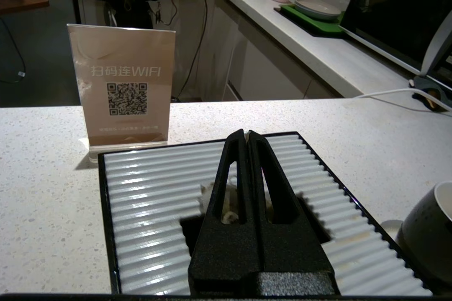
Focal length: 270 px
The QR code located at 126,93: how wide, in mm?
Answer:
43 mm.
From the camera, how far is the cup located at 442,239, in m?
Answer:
0.247 m.
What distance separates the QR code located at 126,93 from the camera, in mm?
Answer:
313 mm.
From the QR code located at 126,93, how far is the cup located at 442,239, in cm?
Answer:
35.1 cm.
